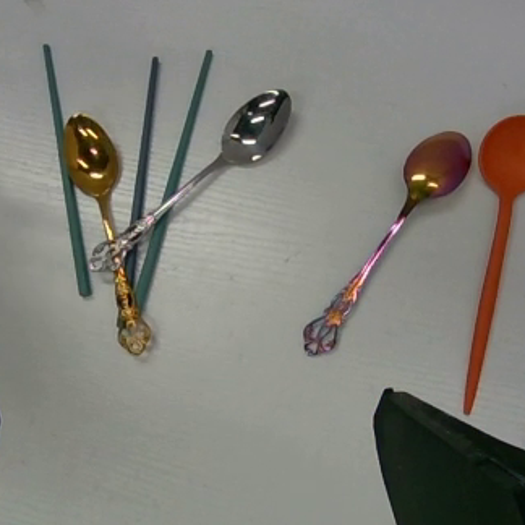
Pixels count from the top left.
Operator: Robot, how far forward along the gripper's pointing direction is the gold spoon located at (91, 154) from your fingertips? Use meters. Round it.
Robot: about 0.27 m
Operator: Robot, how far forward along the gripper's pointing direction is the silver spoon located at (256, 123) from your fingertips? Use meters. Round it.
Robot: about 0.27 m
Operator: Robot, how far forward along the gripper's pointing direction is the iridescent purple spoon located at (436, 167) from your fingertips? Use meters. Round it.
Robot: about 0.23 m
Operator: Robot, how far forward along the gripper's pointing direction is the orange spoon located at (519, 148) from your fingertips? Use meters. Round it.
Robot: about 0.23 m
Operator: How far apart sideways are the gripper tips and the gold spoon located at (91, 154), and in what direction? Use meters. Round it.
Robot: left 0.06 m
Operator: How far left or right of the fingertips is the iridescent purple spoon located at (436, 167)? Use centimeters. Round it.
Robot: right 15 cm
